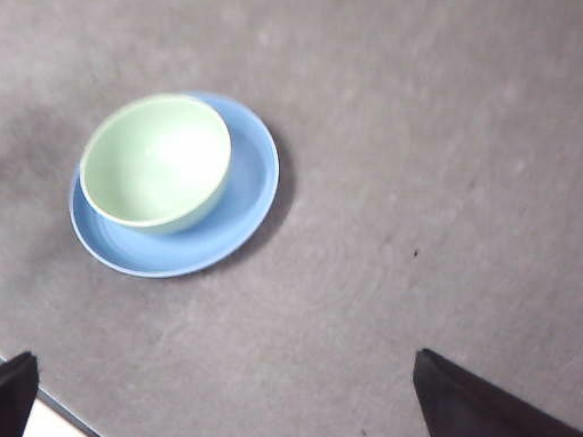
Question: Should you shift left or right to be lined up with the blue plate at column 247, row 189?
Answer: Right

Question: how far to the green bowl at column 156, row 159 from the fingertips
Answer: 394mm

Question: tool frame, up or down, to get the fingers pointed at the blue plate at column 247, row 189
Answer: Down

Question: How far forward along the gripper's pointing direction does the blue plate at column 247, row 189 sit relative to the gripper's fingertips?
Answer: 350mm

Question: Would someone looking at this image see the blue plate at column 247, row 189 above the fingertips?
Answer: Yes

